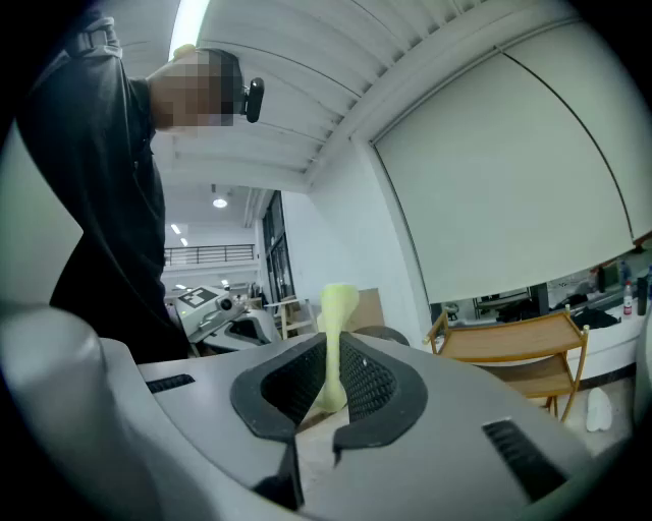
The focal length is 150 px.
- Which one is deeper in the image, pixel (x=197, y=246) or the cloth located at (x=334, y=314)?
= pixel (x=197, y=246)
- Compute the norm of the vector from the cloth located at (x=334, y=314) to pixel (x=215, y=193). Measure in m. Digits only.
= 6.50
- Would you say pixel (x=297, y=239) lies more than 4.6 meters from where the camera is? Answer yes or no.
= no
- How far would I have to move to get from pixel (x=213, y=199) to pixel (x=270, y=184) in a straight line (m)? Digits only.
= 4.63
